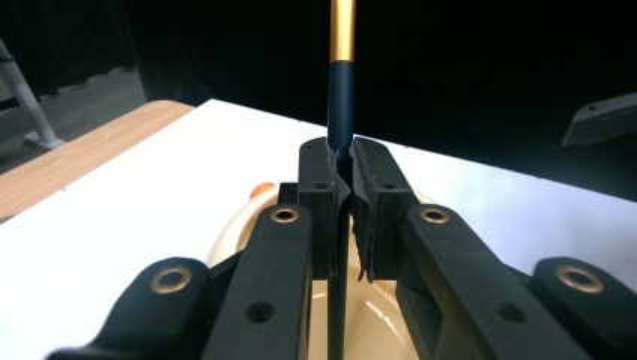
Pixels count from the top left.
Which of the point at (473, 246) and the point at (38, 339) is at the greater distance from the camera?
=> the point at (38, 339)
is the point at (86, 68) nearer to camera compared to the point at (166, 233)
(Y/N)
=> N
What's the range from the camera to the point at (292, 122)? Measure in metres.
=> 0.388 meters
Looking at this photo, what's the depth of the point at (125, 242)? Measure in metres.
=> 0.236 meters
